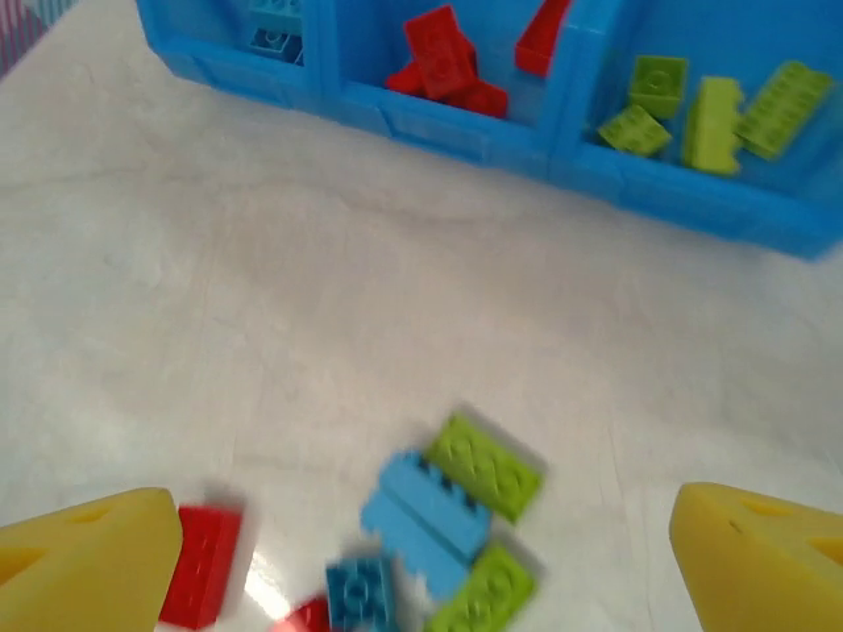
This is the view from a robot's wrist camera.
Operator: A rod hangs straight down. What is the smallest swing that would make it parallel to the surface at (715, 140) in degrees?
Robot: 86°.
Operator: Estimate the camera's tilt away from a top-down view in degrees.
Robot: 19°.
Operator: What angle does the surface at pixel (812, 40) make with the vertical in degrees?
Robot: 88°.
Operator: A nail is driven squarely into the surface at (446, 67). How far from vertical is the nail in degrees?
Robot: 30°.
